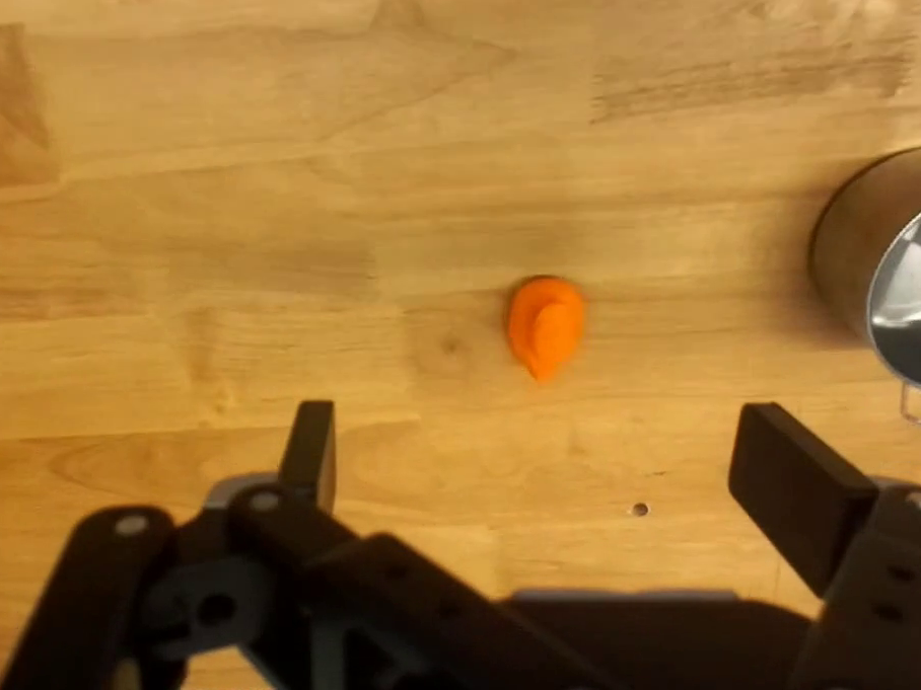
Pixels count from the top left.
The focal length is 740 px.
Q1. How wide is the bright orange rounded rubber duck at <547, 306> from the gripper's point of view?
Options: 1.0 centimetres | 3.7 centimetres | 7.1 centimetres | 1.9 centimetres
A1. 3.7 centimetres

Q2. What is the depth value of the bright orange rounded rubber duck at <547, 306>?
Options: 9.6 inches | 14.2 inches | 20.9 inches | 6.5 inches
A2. 14.2 inches

